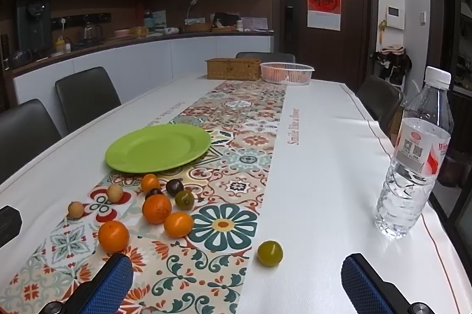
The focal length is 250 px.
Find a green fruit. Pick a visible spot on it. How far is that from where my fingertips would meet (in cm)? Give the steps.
Where the fingertips would meet: pixel (239, 248), depth ≈ 12.9 cm
Green fruit: pixel (269, 252), depth ≈ 26.6 cm
Forward = object depth - fingertip depth = 26.6 - 12.9 = 13.7 cm
Right of the fingertips ≈ 3.3 cm
Down from the fingertips ≈ 4.3 cm
Total distance = √(forward² + right² + down²) = √(13.7² + 3.3² + 4.3²) = 14.7 cm
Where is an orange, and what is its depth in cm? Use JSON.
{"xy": [113, 234], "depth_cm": 27.1}
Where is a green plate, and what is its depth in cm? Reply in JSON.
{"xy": [152, 149], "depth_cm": 51.5}
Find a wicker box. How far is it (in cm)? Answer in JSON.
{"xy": [218, 69], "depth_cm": 117.1}
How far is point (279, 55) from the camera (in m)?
1.385
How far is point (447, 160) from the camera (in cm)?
153.7
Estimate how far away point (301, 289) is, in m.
0.245
